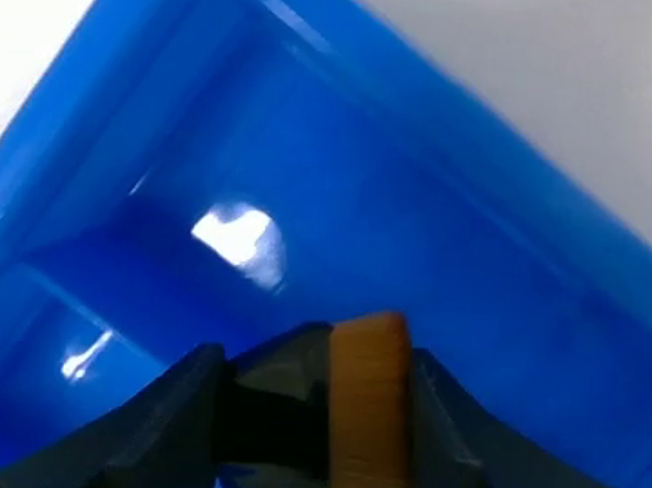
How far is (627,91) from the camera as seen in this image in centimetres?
21.3

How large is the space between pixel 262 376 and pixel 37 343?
12.5 cm

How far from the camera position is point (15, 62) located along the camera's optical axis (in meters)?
0.220

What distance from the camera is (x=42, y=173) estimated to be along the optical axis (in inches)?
5.56

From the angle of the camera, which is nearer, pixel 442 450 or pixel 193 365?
pixel 442 450

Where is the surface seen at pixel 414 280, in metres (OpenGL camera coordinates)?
(0.028, -0.011, -0.221)

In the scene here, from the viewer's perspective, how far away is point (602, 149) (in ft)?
0.709

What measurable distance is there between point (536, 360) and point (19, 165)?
0.160 meters

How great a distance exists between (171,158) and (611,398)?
0.157 meters

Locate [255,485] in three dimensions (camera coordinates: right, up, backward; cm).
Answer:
(-1.3, -4.4, -12.8)

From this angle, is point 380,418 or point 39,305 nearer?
point 380,418

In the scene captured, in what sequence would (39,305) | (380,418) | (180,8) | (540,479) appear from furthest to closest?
(39,305), (180,8), (380,418), (540,479)

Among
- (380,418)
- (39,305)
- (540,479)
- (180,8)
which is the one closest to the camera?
(540,479)

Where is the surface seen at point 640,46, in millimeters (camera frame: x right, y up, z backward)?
(94, 59, -211)

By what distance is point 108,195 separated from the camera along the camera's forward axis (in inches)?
7.79

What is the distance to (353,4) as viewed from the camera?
13.2 centimetres

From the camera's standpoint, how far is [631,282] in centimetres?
13.8

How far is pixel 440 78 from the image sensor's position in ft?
0.437

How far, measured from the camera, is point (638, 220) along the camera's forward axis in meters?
0.219

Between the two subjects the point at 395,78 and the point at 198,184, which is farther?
the point at 198,184

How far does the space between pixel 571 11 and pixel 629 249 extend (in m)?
0.102

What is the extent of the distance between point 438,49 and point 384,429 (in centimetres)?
13.0

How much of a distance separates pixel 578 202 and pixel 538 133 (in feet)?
0.280
